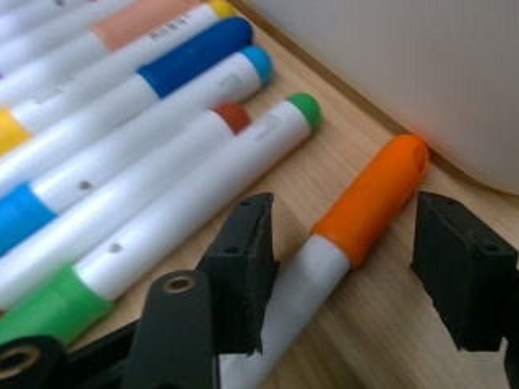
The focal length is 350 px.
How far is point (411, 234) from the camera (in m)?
0.113
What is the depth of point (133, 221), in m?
0.102
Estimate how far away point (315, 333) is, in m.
0.100
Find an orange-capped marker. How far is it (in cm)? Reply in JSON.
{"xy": [349, 229], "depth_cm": 10.2}
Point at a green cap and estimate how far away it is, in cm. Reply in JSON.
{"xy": [300, 101], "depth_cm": 12.0}
